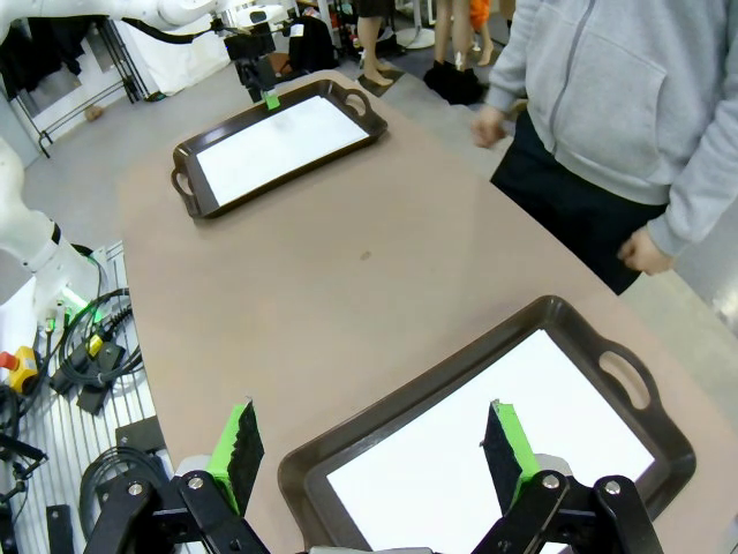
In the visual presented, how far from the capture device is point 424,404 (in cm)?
44.5

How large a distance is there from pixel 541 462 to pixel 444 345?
394mm

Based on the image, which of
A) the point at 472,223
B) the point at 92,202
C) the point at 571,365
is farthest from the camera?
the point at 92,202

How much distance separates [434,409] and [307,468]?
153 millimetres

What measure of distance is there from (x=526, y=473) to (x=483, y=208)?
0.556 m

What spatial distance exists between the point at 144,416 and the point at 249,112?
2.155ft

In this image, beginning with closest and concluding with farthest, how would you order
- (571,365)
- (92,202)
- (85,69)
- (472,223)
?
(571,365), (472,223), (92,202), (85,69)

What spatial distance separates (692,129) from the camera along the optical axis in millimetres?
405

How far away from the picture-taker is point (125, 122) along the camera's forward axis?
2.979 meters

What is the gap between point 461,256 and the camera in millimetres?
560

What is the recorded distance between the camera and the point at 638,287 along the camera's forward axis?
1.442m

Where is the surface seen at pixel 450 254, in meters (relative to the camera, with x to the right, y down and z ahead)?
(0.109, -0.048, 0.565)

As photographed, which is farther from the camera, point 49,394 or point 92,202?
point 92,202

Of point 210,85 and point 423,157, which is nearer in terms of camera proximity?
point 423,157

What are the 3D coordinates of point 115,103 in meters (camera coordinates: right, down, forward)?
(-2.559, -1.864, 3.327)

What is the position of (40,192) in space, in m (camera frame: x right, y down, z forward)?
(-2.774, -0.815, 2.641)

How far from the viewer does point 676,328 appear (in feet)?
4.312

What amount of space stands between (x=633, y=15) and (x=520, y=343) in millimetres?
459

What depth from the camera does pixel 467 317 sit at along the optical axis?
506mm

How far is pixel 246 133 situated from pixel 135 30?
3060 mm

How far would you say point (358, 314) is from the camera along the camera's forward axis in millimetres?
532

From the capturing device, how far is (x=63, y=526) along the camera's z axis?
50.8 cm
